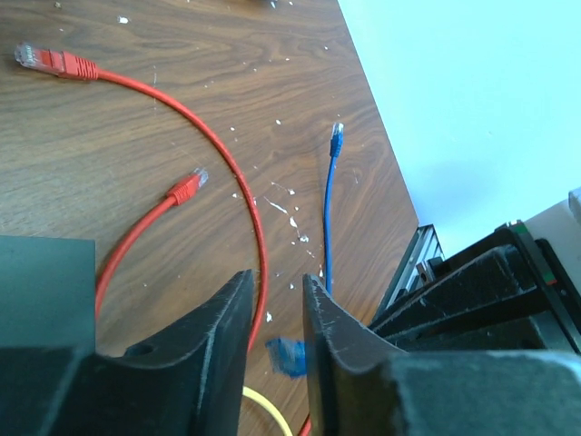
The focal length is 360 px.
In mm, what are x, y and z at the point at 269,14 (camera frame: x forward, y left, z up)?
(446, 35, 261)

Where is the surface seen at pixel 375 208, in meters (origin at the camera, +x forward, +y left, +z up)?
(0.580, -0.129, 0.020)

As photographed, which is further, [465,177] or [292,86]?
[465,177]

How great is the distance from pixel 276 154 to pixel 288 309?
0.17m

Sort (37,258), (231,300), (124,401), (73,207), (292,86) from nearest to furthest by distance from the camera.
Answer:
(124,401), (231,300), (37,258), (73,207), (292,86)

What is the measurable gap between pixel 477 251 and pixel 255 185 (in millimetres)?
219

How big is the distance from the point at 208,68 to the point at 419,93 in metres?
0.52

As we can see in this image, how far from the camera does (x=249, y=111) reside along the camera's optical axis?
1.202ft

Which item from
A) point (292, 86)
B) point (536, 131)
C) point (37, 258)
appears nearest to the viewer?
point (37, 258)

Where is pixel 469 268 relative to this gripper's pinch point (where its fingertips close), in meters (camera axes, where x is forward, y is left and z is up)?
(0.018, -0.090, 0.002)

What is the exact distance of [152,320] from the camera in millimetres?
232

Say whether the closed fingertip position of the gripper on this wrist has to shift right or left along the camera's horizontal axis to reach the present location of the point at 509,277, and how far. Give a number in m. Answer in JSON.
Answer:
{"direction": "right", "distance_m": 0.101}

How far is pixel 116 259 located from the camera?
0.21 meters

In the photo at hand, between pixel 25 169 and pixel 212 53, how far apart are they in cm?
21.2

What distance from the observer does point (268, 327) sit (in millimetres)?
317

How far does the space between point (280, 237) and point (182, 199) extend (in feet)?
0.41

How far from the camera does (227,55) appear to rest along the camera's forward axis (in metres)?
0.36

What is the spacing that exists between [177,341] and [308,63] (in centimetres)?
49.7

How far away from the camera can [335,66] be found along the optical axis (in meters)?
0.58

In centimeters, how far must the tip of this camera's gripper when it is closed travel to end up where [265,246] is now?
19.2

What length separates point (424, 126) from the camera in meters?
0.74

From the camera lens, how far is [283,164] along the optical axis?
39.6 cm

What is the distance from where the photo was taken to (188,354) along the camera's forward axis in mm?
68

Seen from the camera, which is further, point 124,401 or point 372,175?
point 372,175

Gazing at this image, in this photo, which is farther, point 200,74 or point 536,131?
point 536,131

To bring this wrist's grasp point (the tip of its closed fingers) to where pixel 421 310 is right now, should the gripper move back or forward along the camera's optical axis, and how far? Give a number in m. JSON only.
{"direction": "forward", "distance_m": 0.034}

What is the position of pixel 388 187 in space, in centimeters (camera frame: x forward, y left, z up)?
(65.7, -17.2, 6.2)
